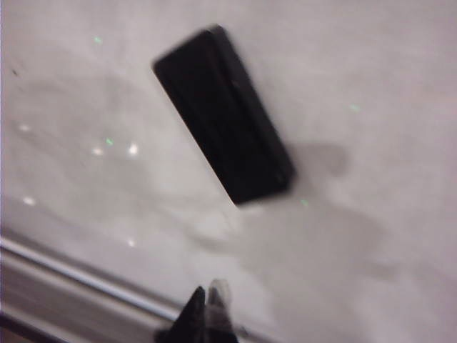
Does the eraser measure wider than 0.1m across?
=> No
What depth does the camera see the board at in m?
=> Depth: 0.21m.
Depth-wise, the eraser or the frame rail: which comes first?
=> The eraser, by the look of it.
What's your best estimate of how long the eraser is in m?
=> Estimated 0.13m.
